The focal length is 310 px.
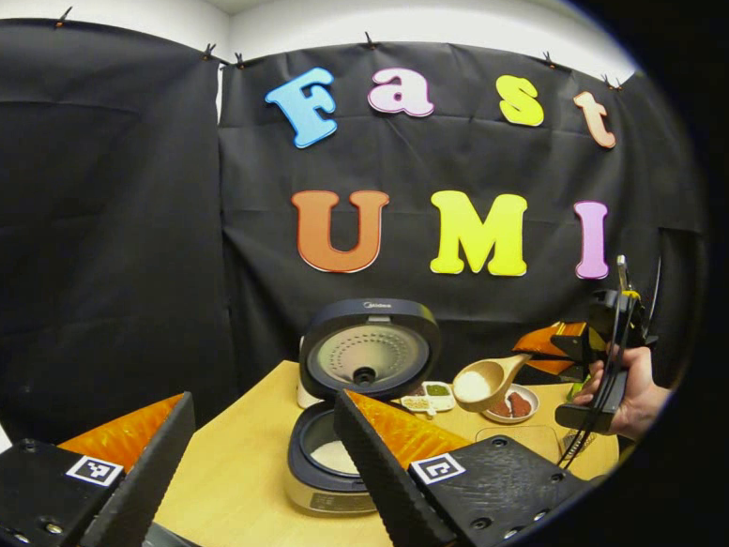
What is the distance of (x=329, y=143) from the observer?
3.083 ft

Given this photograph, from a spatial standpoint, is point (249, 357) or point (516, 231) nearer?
point (516, 231)

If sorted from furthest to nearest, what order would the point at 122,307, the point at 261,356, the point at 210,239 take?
the point at 261,356
the point at 210,239
the point at 122,307

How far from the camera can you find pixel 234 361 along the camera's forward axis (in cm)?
104.9

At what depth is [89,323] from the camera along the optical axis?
518 millimetres

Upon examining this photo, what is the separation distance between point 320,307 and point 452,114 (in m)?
0.887

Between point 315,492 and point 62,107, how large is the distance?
106.2 centimetres

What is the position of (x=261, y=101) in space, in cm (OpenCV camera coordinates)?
(-33.8, -74.9, 92.0)

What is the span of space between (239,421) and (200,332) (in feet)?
1.486

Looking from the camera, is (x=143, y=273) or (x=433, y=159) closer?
(x=143, y=273)

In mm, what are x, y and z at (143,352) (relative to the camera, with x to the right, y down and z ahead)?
(-633, 280, 679)

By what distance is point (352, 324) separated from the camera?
0.404m

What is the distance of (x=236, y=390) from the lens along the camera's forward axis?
1.064 meters

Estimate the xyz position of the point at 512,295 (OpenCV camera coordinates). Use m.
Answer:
(0.511, 0.081, 0.926)

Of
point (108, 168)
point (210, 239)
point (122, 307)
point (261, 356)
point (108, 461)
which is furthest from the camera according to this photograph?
point (261, 356)

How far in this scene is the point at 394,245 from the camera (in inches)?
38.05

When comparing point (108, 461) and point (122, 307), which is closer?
point (108, 461)

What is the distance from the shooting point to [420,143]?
910 mm

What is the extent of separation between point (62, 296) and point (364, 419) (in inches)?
30.91

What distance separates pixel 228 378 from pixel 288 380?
369 millimetres

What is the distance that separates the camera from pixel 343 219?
3.193ft

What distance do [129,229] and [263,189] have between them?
492 millimetres

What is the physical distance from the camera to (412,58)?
2.756 ft
